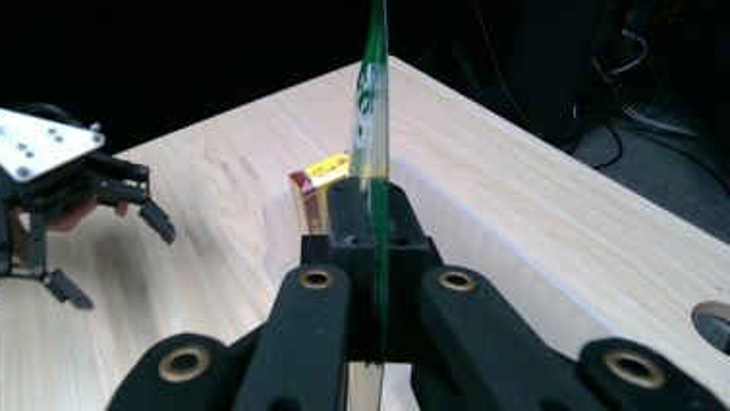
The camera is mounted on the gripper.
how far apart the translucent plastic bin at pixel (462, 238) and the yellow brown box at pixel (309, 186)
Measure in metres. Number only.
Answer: 0.131
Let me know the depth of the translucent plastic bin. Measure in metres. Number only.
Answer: 0.334
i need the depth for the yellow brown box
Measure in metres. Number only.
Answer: 0.304
